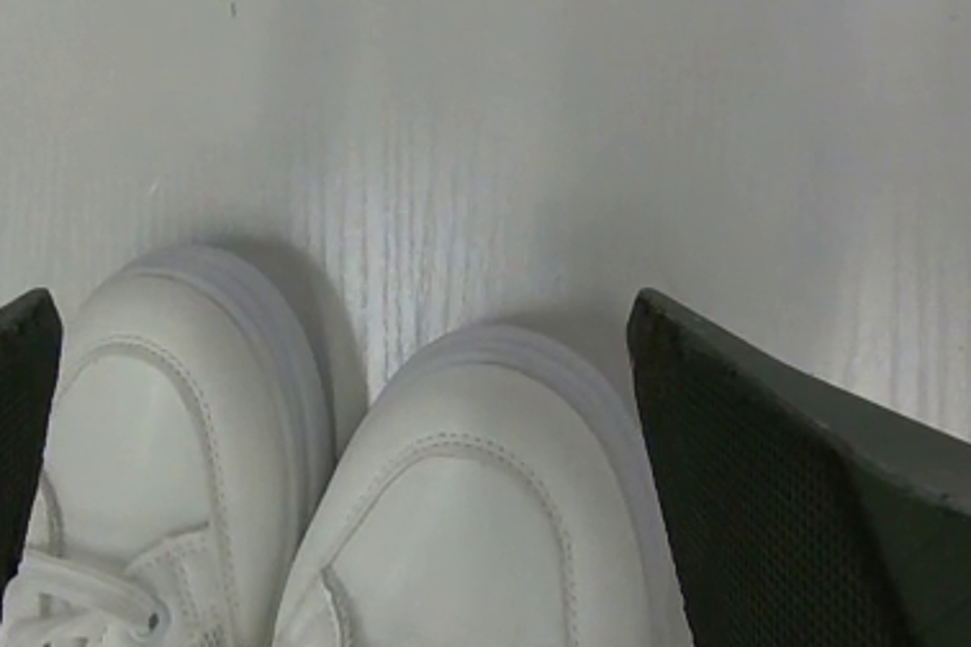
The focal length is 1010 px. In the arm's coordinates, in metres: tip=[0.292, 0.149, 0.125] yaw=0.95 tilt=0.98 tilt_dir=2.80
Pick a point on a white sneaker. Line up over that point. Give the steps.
White sneaker: at (463, 622)
Spot straight below the gripper: (515, 280)
Error right in the picture ≈ -0.001 m
Error up in the picture ≈ -0.069 m
Picture right, in the arm's axes = (cos(yaw), sin(yaw)) = (cos(0.95), sin(0.95)) = (0.582, 0.813)
Picture up, in the arm's axes = (-sin(yaw), cos(yaw)) = (-0.813, 0.582)
Move = error right · picture right + error up · picture up = -0.001 · (0.582, 0.813) + (-0.069) · (-0.813, 0.582) = (0.056, -0.041) m
Target = tip + move = (0.292, 0.149) + (0.056, -0.041) = (0.348, 0.108) m
Length of the move = √(0.056² + (-0.041)²) = 0.069 m
Lined up before the move (within 0.02 m)? 0.069 ≥ 0.02, so no
